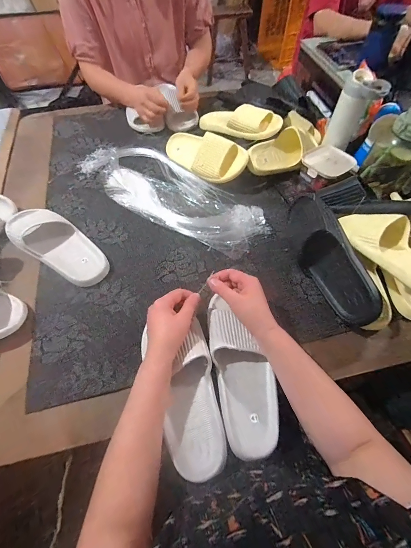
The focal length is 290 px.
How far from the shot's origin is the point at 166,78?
3.151 feet

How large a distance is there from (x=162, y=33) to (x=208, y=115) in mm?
374

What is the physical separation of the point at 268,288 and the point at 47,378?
435 millimetres

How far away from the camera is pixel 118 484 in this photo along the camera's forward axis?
0.359 metres

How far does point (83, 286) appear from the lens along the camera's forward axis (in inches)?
22.86

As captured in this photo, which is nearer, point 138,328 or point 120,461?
point 120,461

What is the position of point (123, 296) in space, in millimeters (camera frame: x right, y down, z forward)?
(-164, 43, 573)

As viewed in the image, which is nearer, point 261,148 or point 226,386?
point 226,386

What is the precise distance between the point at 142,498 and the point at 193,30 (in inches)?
47.15

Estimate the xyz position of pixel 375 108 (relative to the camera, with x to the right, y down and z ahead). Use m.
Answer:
(0.409, -0.401, 0.670)

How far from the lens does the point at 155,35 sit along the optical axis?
0.877m

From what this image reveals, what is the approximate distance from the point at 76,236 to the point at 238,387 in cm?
45.0

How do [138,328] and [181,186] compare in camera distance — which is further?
[181,186]

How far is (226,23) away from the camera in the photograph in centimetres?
212.7

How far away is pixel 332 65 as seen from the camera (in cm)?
87.0

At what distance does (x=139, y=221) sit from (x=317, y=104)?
2.565 ft

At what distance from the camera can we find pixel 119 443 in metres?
0.383

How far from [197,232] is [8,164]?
0.609 meters

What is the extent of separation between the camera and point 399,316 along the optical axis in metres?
0.547

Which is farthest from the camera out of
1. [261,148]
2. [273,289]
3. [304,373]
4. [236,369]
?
[261,148]

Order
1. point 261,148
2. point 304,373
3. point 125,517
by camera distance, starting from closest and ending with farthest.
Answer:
point 125,517, point 304,373, point 261,148

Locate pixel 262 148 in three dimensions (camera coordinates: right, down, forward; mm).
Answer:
(145, -321, 710)

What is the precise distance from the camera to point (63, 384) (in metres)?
0.489
